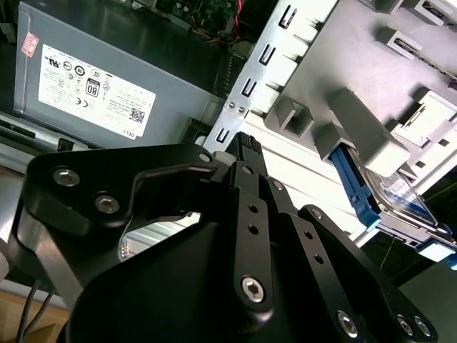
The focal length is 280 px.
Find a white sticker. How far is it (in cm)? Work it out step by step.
Position in the image: (75, 87)
Edges: (41, 72), (147, 119)
Apparent span = √((147 - 41)² + (119 - 72)²) = 116 px
True span ≈ 7.7 cm
Depth = focal length × true span / apparent span = 280 × 7.7 / 116 = 18.6 cm
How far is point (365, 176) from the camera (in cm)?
29.1
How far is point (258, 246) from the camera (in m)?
0.079
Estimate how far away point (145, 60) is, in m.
0.186
